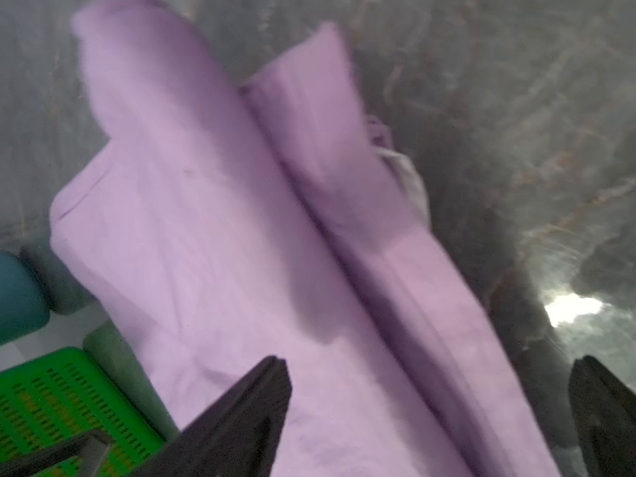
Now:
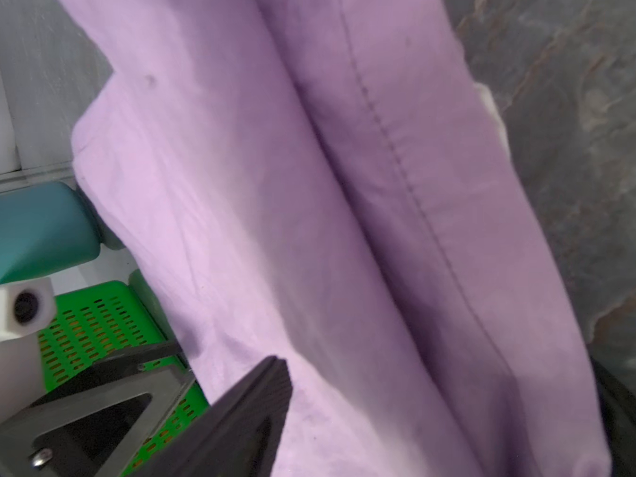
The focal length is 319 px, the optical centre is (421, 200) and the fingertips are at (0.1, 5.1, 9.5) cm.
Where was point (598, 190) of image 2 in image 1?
[474, 207]
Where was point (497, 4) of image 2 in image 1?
[397, 94]
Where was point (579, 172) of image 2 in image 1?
[462, 196]
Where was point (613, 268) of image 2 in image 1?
[491, 257]
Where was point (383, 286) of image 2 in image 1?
[350, 288]
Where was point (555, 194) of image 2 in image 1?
[450, 212]
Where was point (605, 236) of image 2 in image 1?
[483, 236]
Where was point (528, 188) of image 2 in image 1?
[433, 211]
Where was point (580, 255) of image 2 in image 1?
[472, 251]
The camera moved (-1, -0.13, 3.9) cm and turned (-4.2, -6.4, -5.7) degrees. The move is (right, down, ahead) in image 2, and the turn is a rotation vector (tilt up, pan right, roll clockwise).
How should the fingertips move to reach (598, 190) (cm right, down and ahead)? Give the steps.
Match in image 1: (474, 207)
Lens distortion: small
Corrected for the turn = (474, 207) rotated by (4.2, 6.4, 5.7) degrees = (512, 191)
Shift in x = 512 - 598 = -86 px
Pixels from centre = 512 - 421 = 91 px
Depth = (focal length * move right - pixels from centre * move ahead) / shift = (319 * (-1) - 91 * 3.9) / (-86) = (-319 - 354.9) / (-86) = -673.9 / (-86) = 7.8 cm
Right of the camera = (x - centre x) * depth / focal length = (598 - 421) * 7.8 / 319 = 4.3 cm
Down from the camera = (y - centre y) * depth / focal length = (190 - 200) * 7.8 / 319 = -0.2 cm
From the fingertips = (right, down, depth) - fingertips = (4.3, -0.2, 7.8) - (0.1, 5.1, 9.5) = (4.2, -5.3, -1.7) cm
Would the fingertips close on that exact spot? no
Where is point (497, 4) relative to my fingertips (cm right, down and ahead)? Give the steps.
Match in image 1: (397, 94)
Lens distortion: small
Corrected for the turn = (397, 94) rotated by (4.2, 6.4, 5.7) degrees = (445, 67)
Shift in y = 67 - 4 = 63 px
Pixels from centre = 67 - 200 = -133 px
Depth = (focal length * move down - pixels from centre * move ahead) / shift = (319 * (-0.13) - (-133) * 3.9) / 63 = (-41.47 - (-518.7)) / 63 = 477.23 / 63 = 7.6 cm
Right of the camera: about 1.8 cm
Down from the camera: about -4.4 cm
From the fingertips = (right, down, depth) - fingertips = (1.8, -4.4, 7.6) - (0.1, 5.1, 9.5) = (1.7, -9.5, -1.9) cm
Would the fingertips close on that exact spot? no
